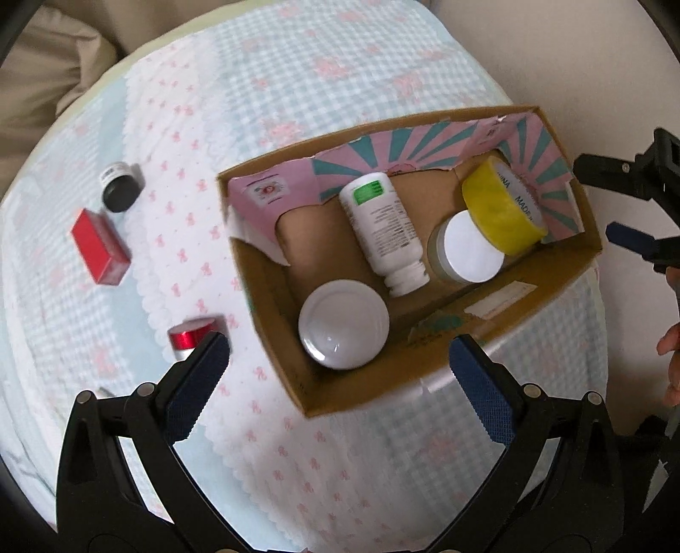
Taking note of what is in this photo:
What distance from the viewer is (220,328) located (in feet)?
0.778

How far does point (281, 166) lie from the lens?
0.168 m

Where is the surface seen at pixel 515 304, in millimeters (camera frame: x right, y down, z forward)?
(138, 33, 170)

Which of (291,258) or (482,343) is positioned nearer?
(482,343)

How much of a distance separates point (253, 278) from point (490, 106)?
235 millimetres

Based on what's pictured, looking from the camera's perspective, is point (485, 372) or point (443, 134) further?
point (443, 134)

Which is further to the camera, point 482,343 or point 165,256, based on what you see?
point 165,256

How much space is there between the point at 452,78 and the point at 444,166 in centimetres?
17.4

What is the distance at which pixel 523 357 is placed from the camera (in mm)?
236

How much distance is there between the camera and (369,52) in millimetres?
281

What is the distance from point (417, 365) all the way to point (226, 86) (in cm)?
38.3

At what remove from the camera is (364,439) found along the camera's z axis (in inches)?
8.86

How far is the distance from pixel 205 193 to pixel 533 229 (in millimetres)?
327

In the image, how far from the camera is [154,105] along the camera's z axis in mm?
262

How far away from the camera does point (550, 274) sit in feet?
0.595

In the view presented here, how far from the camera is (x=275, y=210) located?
8.91 inches

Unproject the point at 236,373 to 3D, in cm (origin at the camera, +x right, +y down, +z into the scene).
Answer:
(-10.5, 11.3, 23.2)
